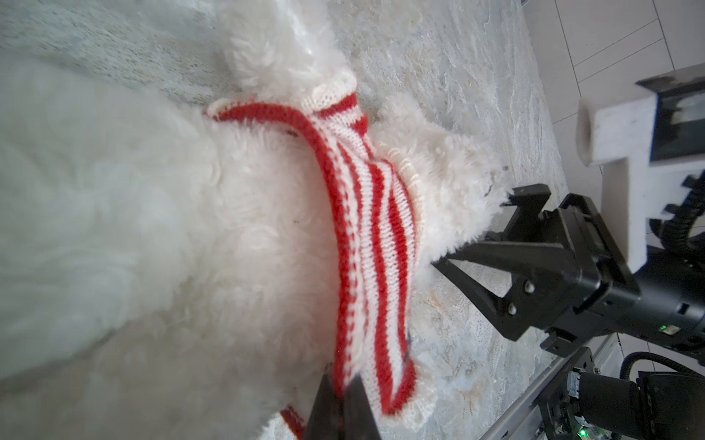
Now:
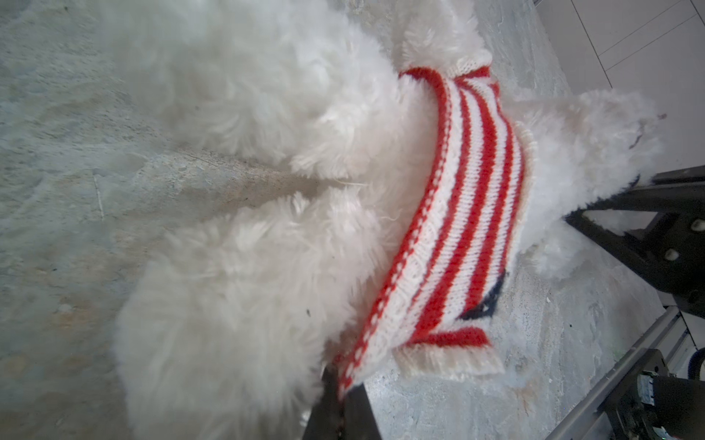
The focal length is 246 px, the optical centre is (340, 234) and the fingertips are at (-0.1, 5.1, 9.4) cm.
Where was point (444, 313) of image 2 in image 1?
[391, 362]
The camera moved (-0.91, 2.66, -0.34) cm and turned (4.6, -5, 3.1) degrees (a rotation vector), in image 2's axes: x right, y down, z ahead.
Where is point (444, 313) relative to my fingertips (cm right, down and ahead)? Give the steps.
Same point in image 1: (391, 362)
Lens distortion: small
With the camera's turn undone = (391, 362) rotated by (-4.6, 5, -3.1) degrees = (425, 388)
Shift in y = 388 − 313 = 75 px
Pixels from centre = 388 − 234 = 154 px
Depth = (focal length × move down − pixels from centre × move ahead) / shift = (246 × 2.66 − 154 × (-0.34)) / 75 = (654.36 − (-52.36)) / 75 = 706.72 / 75 = 9.4 cm
Right of the camera ≈ 4.0 cm
Down from the camera ≈ 2.8 cm
Offset = (right, down, depth) − fingertips = (4.0, 2.8, 9.4) − (-0.1, 5.1, 9.4) = (4.1, -2.3, 0.0) cm
Would the fingertips close on that exact spot? no
